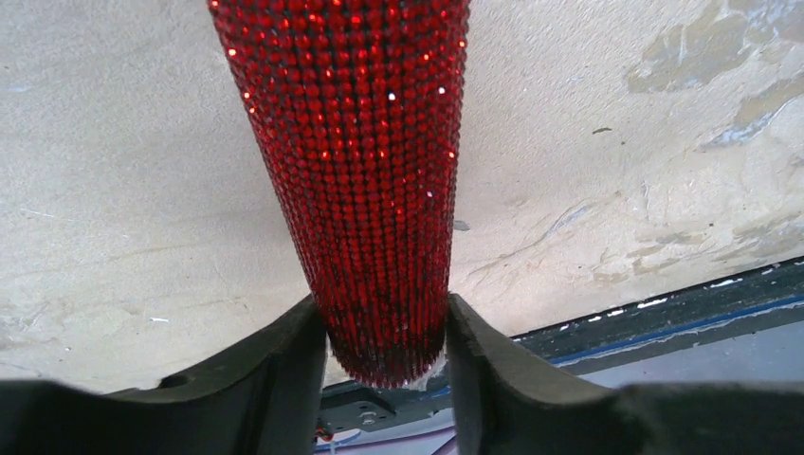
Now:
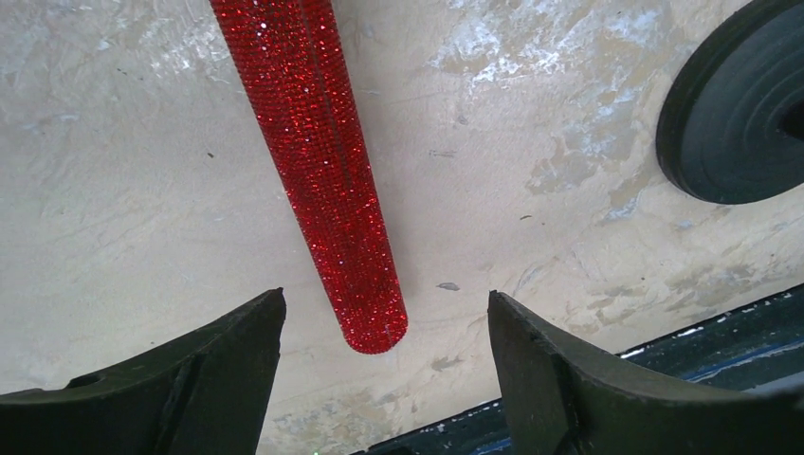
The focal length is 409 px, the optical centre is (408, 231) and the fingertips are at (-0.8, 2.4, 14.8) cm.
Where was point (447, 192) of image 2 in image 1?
[489, 74]
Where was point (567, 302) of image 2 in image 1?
[605, 249]
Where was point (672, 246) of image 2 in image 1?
[773, 186]
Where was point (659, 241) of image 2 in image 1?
[761, 178]
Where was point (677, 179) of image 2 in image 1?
out of view
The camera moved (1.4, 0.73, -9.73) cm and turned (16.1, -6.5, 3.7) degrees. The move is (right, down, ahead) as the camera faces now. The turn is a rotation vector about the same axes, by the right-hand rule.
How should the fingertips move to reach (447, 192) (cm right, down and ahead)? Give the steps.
Same point in image 1: (489, 74)
Lens distortion: small
With the camera's turn undone = (489, 74) rotated by (-16.1, 6.5, -3.7) degrees = (525, 187)
Parallax in x = 525 - 447 = 78 px
Pixels from centre = 525 - 408 = 117 px
Depth = (focal length * move right - pixels from centre * move ahead) / parallax = (409 * 1.4 - 117 * (-9.73)) / 78 = (572.6 - (-1138.41)) / 78 = 1711.01 / 78 = 21.9 cm
Right of the camera = (x - centre x) * depth / focal length = (447 - 408) * 21.9 / 409 = 2.1 cm
Down from the camera = (y - centre y) * depth / focal length = (192 - 231) * 21.9 / 409 = -2.1 cm
From the fingertips = (right, down, depth) - fingertips = (2.1, -2.1, 21.9) - (-0.8, 2.4, 14.8) = (2.9, -4.5, 7.1) cm
Between the fingers? no
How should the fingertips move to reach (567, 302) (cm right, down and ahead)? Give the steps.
Same point in image 1: (605, 249)
Lens distortion: small
With the camera's turn undone = (605, 249) rotated by (-16.1, 6.5, -3.7) degrees = (683, 358)
Parallax in x = 683 - 567 = 116 px
Pixels from centre = 683 - 408 = 275 px
Depth = (focal length * move right - pixels from centre * move ahead) / parallax = (409 * 1.4 - 275 * (-9.73)) / 116 = (572.6 - (-2675.75)) / 116 = 3248.35 / 116 = 28.0 cm
Right of the camera = (x - centre x) * depth / focal length = (567 - 408) * 28.0 / 409 = 10.9 cm
Down from the camera = (y - centre y) * depth / focal length = (302 - 231) * 28.0 / 409 = 4.9 cm
From the fingertips = (right, down, depth) - fingertips = (10.9, 4.9, 28.0) - (-0.8, 2.4, 14.8) = (11.7, 2.5, 13.2) cm
Between the fingers? no
